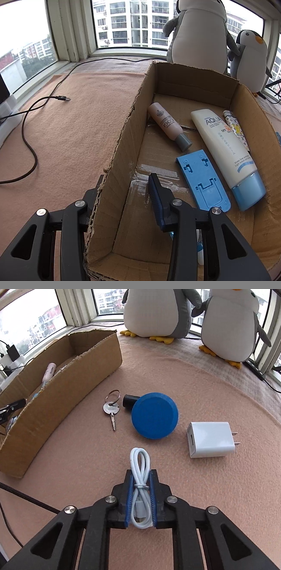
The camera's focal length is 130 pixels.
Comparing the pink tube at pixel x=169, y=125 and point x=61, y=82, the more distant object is point x=61, y=82.
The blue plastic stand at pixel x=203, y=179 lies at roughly 0.122 m from the camera.
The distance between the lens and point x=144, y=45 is 0.397 m.
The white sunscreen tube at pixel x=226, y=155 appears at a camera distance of 0.120 m.
